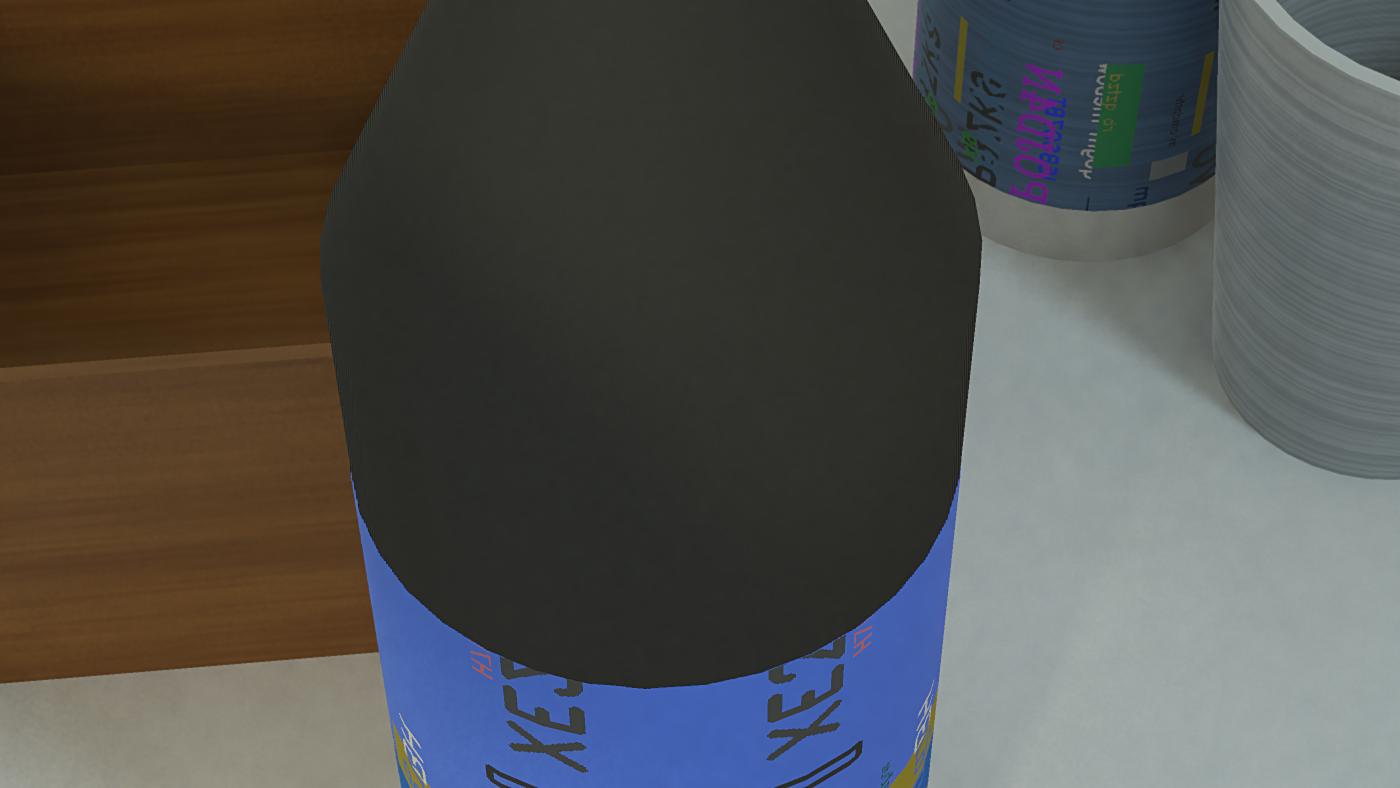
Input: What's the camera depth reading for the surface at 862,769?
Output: About 37.7 cm.
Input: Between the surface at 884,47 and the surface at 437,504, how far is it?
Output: Somewhere around 7.1 cm.
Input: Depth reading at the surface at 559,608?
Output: That's 33.3 cm.
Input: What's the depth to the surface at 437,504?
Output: Approximately 33.0 cm.
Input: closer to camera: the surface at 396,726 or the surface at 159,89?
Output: It's the surface at 396,726.
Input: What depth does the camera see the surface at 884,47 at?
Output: Somewhere near 31.8 cm.
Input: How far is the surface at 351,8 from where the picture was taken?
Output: Looks like 57.0 cm.
